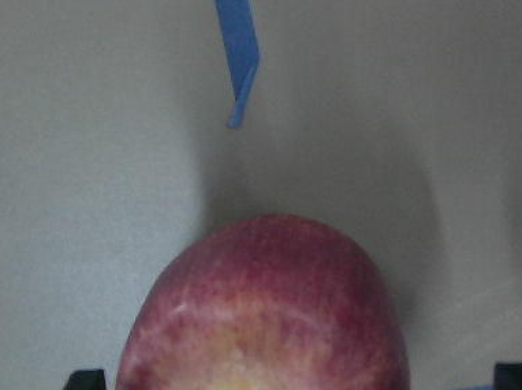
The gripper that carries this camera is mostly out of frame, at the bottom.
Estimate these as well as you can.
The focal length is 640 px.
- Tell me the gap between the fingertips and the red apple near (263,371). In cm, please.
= 3.0
